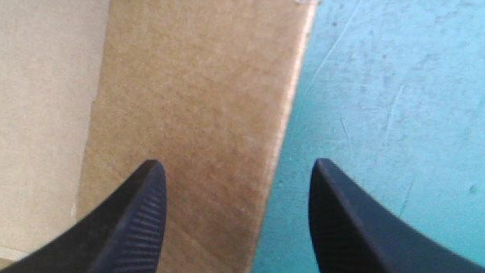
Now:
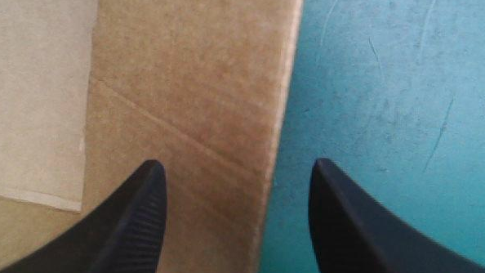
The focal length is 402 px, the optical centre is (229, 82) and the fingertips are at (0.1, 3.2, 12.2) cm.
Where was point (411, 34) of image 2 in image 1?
[379, 117]
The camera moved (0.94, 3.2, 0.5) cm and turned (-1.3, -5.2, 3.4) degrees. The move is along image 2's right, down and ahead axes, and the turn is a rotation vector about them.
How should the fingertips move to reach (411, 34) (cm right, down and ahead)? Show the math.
In image 1: (379, 117)
Lens distortion: small
Without the rotation = (379, 117) rotated by (1.3, 5.2, -3.4) degrees = (424, 99)
Parallax in y = 99 − 34 = 65 px
Pixels from centre = 99 − 82 = 17 px
Depth = (focal length × move down − pixels from centre × move ahead) ÷ parallax = (402 × 3.2 − 17 × 0.5) ÷ 65 = (1286.4 − 8.5) ÷ 65 = 1277.9 ÷ 65 = 19.7 cm
Right of the camera = (x − centre x) × depth ÷ focal length = (411 − 229) × 19.7 ÷ 402 = 8.9 cm
Down from the camera = (y − centre y) × depth ÷ focal length = (34 − 82) × 19.7 ÷ 402 = -2.4 cm
From the fingertips = (right, down, depth) − fingertips = (8.9, -2.4, 19.7) − (0.1, 3.2, 12.2) = (8.8, -5.6, 7.5) cm
Is that point where the fingertips would close? no
